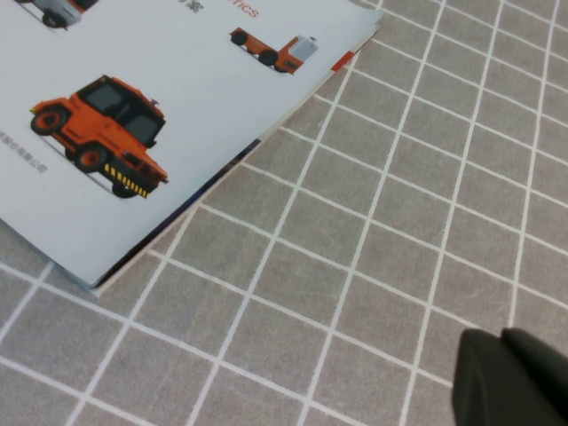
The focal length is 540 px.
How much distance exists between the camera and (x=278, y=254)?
0.30 meters

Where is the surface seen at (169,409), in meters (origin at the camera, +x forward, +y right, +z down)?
(0.251, -0.052, 0.086)

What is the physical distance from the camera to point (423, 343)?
296 millimetres

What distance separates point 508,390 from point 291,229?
227 millimetres

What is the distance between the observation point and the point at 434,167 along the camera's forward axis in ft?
1.18

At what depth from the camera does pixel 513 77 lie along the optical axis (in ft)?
1.39

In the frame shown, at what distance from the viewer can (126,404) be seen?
24.9 centimetres

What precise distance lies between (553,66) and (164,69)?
0.31 metres

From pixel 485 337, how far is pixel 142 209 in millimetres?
224

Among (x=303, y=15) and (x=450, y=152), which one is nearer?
(x=450, y=152)

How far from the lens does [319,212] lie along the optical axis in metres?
0.32

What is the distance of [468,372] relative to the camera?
0.11 metres

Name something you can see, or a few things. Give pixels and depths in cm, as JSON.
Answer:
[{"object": "book", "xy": [161, 98], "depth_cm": 33.7}]

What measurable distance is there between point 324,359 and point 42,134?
200 mm

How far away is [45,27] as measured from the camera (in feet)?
1.13

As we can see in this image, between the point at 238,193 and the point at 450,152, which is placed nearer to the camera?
the point at 238,193

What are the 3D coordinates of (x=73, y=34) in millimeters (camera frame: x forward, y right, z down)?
(346, -133, -122)

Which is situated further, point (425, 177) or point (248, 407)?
point (425, 177)
